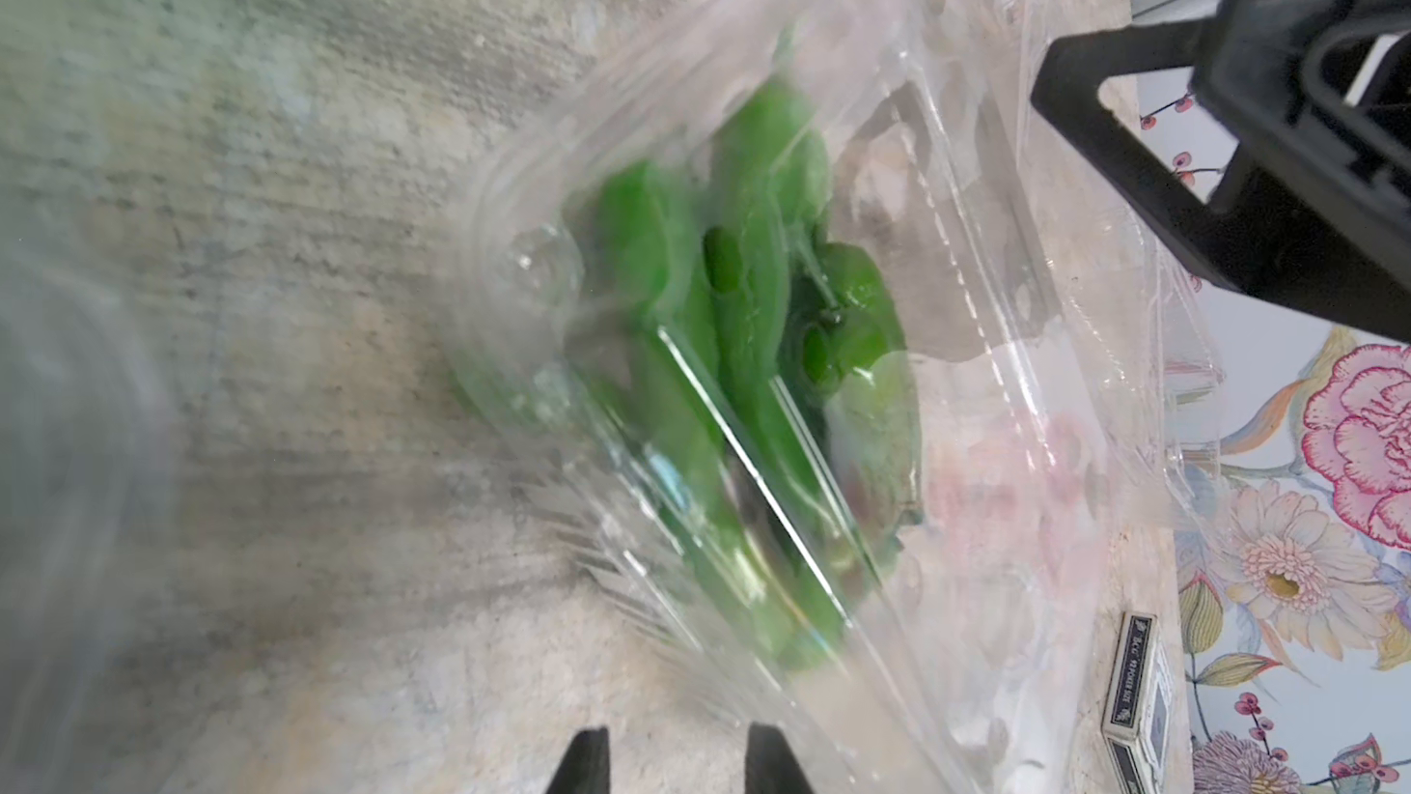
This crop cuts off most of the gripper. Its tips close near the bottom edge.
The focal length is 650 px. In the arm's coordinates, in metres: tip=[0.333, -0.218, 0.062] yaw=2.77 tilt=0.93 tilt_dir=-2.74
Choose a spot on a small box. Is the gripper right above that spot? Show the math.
Small box: pixel (1138, 707)
Spot straight below the gripper: (504, 690)
Offset right in the picture ~ 0.413 m
Offset up in the picture ~ -0.085 m
Picture right, in the arm's axes = (cos(yaw), sin(yaw)) = (cos(2.77), sin(2.77)) = (-0.932, 0.363)
Picture up, in the arm's axes = (-sin(yaw), cos(yaw)) = (-0.363, -0.932)
Move = offset right * picture right + offset up * picture up = 0.413 * (-0.932, 0.363) + (-0.085) * (-0.363, -0.932) = (-0.354, 0.229) m
New position = tip + move = (0.333, -0.218) + (-0.354, 0.229) = (-0.021, 0.011) m
Distance to move = sqrt((-0.354)**2 + 0.229**2) = 0.422 m
Lined up (within 0.02 m)? 0.422 >= 0.02, so no
